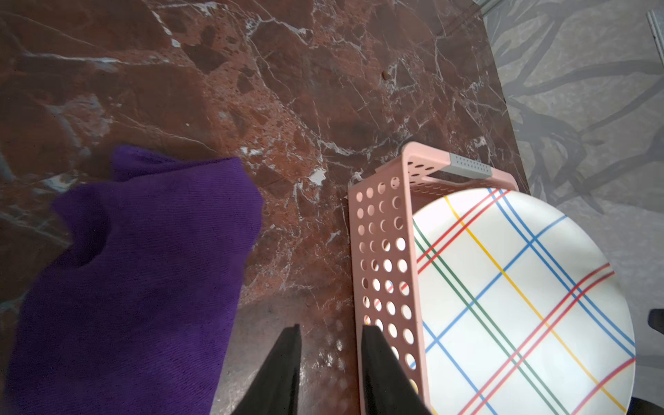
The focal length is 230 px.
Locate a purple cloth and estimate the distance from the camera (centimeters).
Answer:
[143,269], 11.9 centimeters

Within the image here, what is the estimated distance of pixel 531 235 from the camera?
234 mm

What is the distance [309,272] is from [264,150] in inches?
4.24

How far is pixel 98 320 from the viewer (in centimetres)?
11.6

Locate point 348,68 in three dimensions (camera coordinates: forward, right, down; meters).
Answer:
(0.278, 0.021, -0.154)

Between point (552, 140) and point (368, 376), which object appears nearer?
point (368, 376)

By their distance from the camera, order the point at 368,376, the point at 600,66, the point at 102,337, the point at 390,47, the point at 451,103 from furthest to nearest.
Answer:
the point at 600,66, the point at 451,103, the point at 390,47, the point at 102,337, the point at 368,376

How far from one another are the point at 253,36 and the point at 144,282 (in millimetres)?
210

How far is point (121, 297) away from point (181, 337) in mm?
40

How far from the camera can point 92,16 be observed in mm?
153

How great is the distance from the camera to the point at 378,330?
8.4 cm

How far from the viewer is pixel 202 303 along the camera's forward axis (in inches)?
5.64

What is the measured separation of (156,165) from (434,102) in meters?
0.38

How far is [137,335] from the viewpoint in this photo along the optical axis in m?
0.12

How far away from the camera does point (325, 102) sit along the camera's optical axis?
0.821 feet

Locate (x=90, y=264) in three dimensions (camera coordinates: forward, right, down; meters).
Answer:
(0.109, -0.113, 0.026)

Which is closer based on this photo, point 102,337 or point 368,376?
point 368,376

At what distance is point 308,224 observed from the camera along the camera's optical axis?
213 millimetres
